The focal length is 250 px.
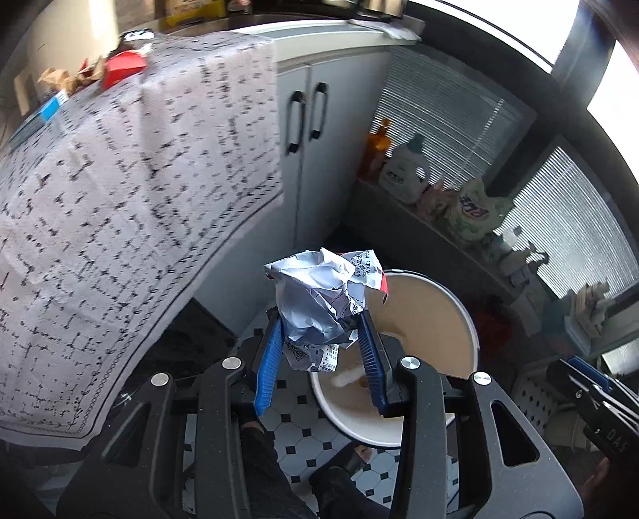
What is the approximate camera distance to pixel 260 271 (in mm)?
657

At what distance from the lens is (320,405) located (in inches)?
9.63

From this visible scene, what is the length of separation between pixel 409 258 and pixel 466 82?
725 millimetres

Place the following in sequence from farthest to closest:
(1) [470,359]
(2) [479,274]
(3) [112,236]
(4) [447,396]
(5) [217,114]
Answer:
1. (2) [479,274]
2. (1) [470,359]
3. (5) [217,114]
4. (3) [112,236]
5. (4) [447,396]

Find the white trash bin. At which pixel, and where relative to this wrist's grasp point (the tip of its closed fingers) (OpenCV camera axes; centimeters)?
[463,314], offset (21.1, 5.1, 17.7)

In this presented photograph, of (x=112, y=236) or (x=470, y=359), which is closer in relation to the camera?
(x=112, y=236)

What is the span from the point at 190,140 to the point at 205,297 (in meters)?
0.354

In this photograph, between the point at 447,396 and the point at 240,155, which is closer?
the point at 447,396

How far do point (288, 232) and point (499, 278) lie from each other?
77.5 centimetres

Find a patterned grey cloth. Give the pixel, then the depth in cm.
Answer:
[120,179], 16.2 cm

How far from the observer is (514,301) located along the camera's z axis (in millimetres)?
717

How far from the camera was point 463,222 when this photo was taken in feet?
2.277

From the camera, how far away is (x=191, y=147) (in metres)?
0.216

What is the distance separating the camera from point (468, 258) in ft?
2.522

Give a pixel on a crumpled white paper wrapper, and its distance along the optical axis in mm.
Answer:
(319,296), 109 mm

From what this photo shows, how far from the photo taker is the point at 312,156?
1.623 feet

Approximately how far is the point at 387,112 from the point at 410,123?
3.43 inches

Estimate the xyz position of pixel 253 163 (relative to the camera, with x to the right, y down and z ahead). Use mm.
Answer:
(-93, -131, 322)

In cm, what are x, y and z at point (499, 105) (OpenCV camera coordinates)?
(51.5, -42.9, 46.0)

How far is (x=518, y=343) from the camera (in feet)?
2.661
